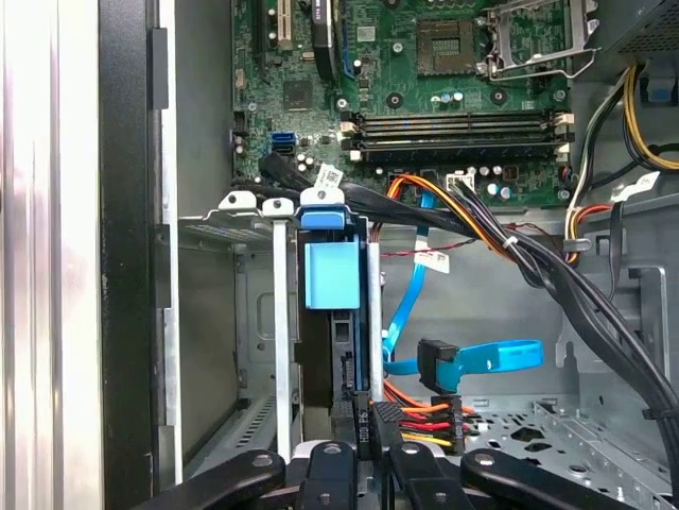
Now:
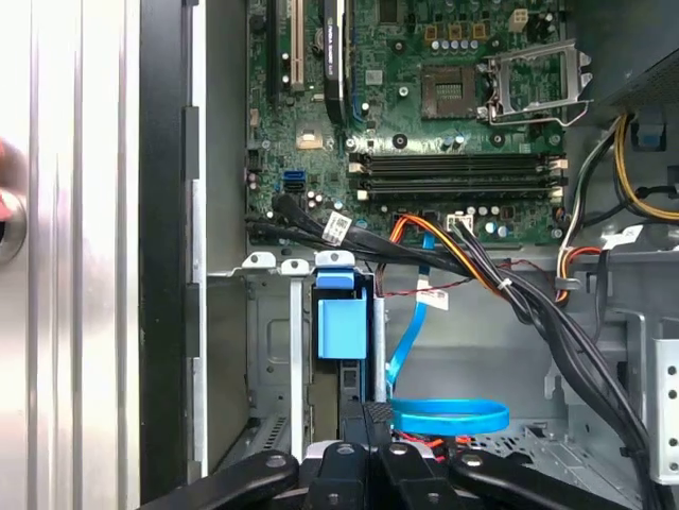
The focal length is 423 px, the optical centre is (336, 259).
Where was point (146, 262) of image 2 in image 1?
[109, 201]
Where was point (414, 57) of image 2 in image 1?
[408, 12]
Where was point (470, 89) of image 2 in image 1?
[468, 44]
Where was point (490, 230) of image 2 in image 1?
[493, 191]
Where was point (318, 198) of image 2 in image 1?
[309, 161]
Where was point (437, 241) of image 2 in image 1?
[437, 201]
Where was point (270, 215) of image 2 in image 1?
[257, 180]
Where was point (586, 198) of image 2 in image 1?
[594, 156]
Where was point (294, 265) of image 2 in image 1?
[277, 205]
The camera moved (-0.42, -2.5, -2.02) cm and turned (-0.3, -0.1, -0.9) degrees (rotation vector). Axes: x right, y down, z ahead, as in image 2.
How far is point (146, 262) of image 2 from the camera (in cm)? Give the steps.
Match in image 1: (109, 201)
Lens distortion: small
With the camera's turn undone = (109, 201) rotated by (0.3, 0.1, 0.9) degrees = (111, 195)
Parallax in y = 195 - 262 = -67 px
Pixels from centre = 195 - 259 = -64 px
Depth = (focal length · move down - pixels from centre · move ahead) / parallax = (423 · (-2.5) - (-64) · (-2.02)) / (-67) = (-1057.5 - 129.28) / (-67) = -1186.78 / (-67) = 17.7 cm
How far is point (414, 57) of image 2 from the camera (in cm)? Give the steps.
Match in image 1: (408, 12)
Lens distortion: small
With the camera's turn undone = (408, 12) rotated by (0.3, 0.1, 0.9) degrees = (413, 10)
Parallax in y = 10 - 57 = -47 px
Pixels from centre = 10 - 259 = -249 px
Depth = (focal length · move down - pixels from centre · move ahead) / parallax = (423 · (-2.5) - (-249) · (-2.02)) / (-47) = (-1057.5 - 502.98) / (-47) = -1560.48 / (-47) = 33.2 cm
